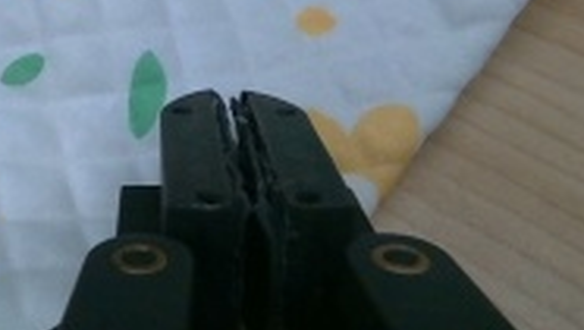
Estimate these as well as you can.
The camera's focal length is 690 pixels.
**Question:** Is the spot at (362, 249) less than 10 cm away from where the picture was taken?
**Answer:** Yes

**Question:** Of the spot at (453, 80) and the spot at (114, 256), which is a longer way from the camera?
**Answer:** The spot at (453, 80), I'd say.

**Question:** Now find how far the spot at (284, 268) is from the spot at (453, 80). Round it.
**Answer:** It's about 6 cm.

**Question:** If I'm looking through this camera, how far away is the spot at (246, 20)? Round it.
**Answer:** 12 cm.

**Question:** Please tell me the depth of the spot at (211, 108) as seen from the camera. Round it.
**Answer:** Roughly 9 cm from the viewpoint.

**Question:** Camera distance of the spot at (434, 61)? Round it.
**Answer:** I'd say 12 cm.

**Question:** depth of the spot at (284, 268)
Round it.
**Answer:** Close to 8 cm.

